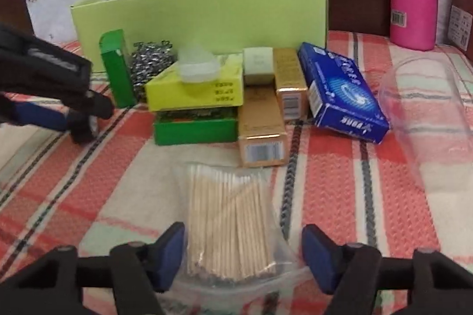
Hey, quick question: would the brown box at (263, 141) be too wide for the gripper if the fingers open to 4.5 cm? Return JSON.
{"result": false}
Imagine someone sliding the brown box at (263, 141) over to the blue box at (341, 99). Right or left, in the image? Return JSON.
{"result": "right"}
